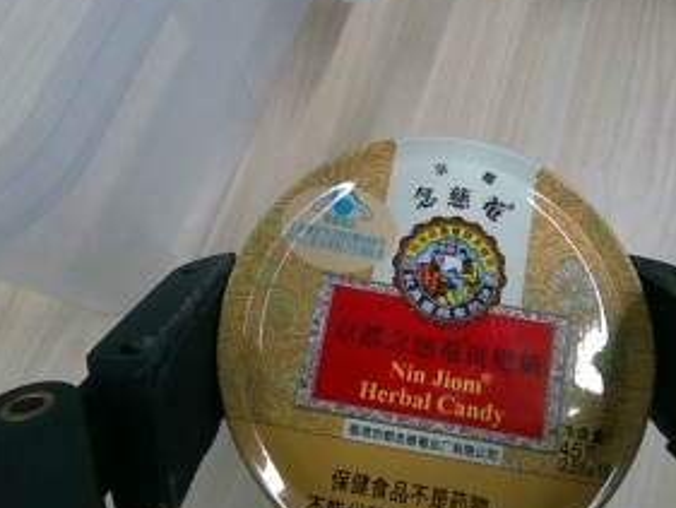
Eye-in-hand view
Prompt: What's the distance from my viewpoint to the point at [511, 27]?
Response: 23.1 cm.

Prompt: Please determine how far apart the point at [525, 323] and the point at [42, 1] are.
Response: 26.3 cm.

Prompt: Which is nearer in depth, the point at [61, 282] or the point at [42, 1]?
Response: The point at [61, 282].

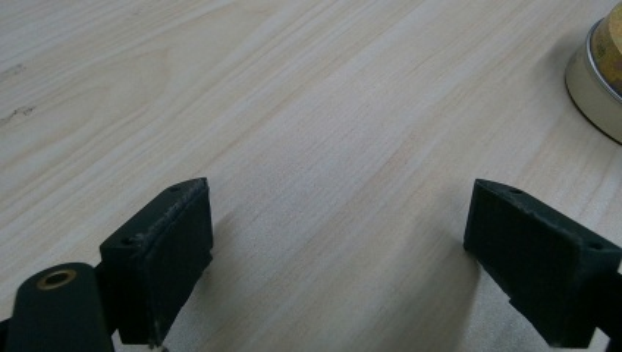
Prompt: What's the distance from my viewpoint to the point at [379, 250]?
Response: 10.4 cm.

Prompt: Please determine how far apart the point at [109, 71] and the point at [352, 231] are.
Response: 12.7 cm.

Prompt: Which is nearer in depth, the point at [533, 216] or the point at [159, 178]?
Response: The point at [533, 216].

